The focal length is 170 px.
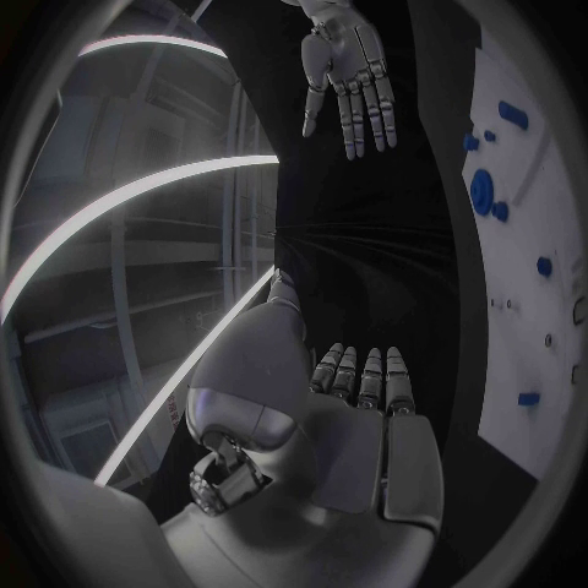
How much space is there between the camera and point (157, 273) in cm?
169.9

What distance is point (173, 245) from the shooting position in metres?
1.78
